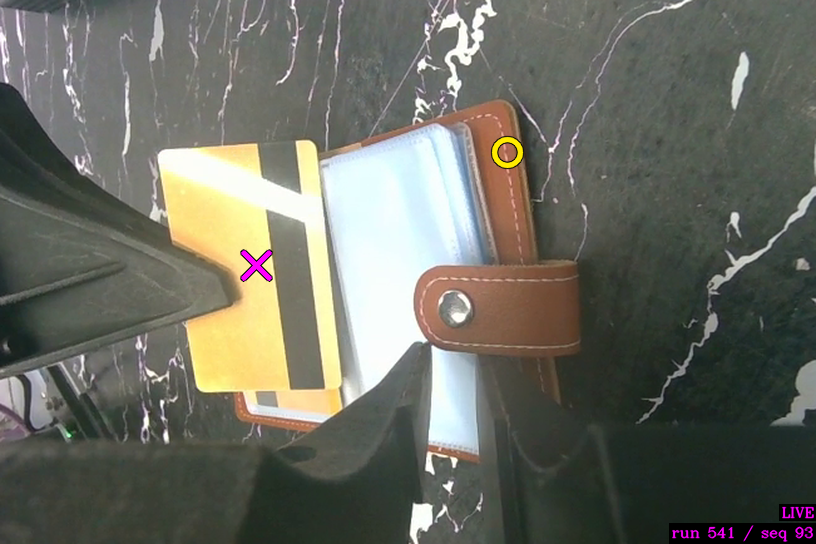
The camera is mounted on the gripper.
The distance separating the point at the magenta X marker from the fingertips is 7.3 centimetres.
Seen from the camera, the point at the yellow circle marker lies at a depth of 13.5 centimetres.
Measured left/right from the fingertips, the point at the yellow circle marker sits 2.0 centimetres to the right.
